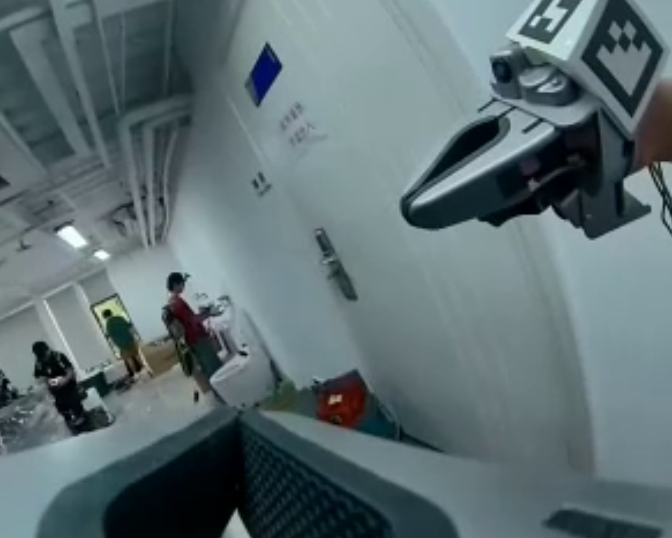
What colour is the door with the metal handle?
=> The door is white.
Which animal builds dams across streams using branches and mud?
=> A beaver
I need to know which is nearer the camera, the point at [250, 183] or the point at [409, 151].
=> the point at [409, 151]
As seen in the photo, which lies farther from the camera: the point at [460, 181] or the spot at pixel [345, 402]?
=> the spot at pixel [345, 402]
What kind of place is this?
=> A large indoor workspace
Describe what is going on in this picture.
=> The view is tilted and shows a door with a metal handle and a blue sign on it. A gripper with black-and-white square markers is at the upper right, and another gripper's jaws are along the bottom edge. In the background on the left, a few people are standing in a large room with exposed pipes on the ceiling.
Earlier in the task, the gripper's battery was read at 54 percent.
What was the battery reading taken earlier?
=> The battery reading was 54 percent.
